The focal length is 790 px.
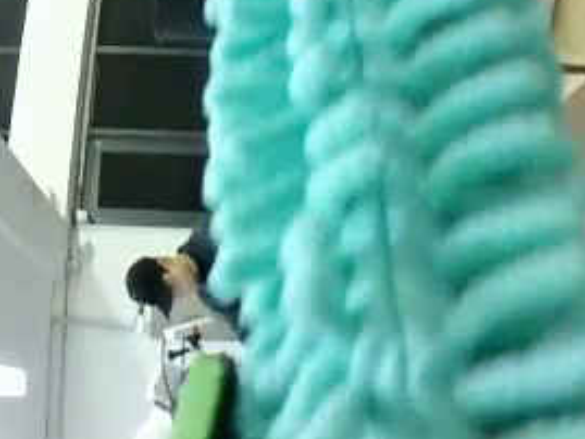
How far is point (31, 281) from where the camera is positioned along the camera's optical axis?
5.175 meters

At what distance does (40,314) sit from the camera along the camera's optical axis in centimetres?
542.8

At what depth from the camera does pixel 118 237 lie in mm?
6141

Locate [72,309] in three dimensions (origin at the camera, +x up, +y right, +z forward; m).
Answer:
(-0.705, -1.675, 5.900)

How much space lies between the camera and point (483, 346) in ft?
0.343

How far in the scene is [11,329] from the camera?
184.41 inches

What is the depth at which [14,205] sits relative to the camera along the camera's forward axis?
4798mm

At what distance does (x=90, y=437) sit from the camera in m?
5.673

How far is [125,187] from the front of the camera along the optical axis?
6155 millimetres

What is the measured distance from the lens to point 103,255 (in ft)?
19.900
